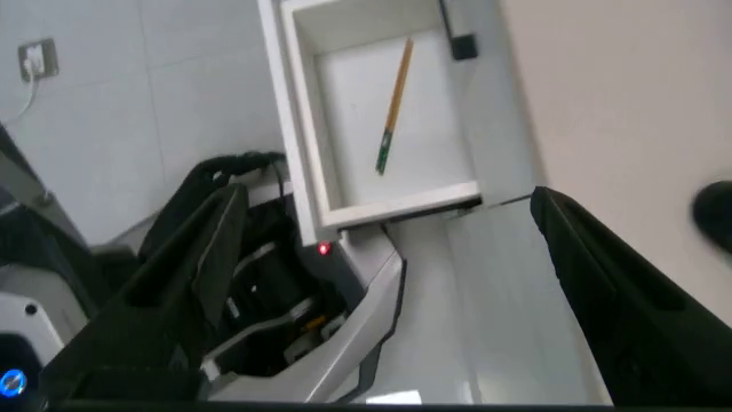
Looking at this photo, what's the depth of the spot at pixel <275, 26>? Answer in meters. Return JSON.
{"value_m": 0.514}
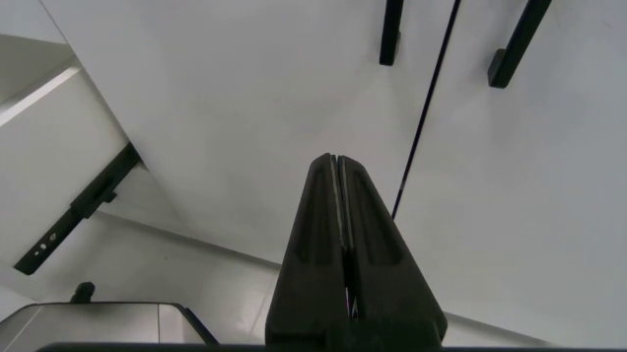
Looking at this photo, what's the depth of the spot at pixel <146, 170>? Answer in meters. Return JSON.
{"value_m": 0.534}
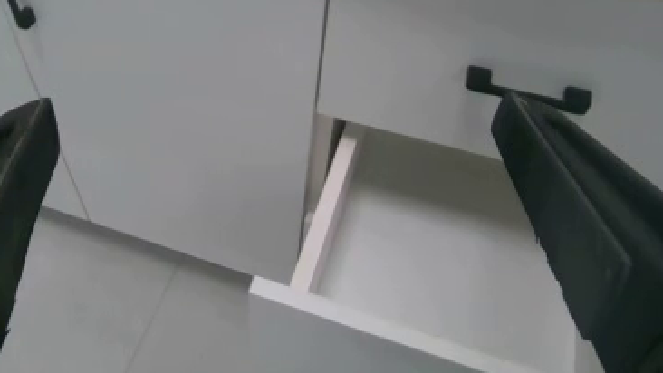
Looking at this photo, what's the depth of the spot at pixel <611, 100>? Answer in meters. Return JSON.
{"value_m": 0.548}
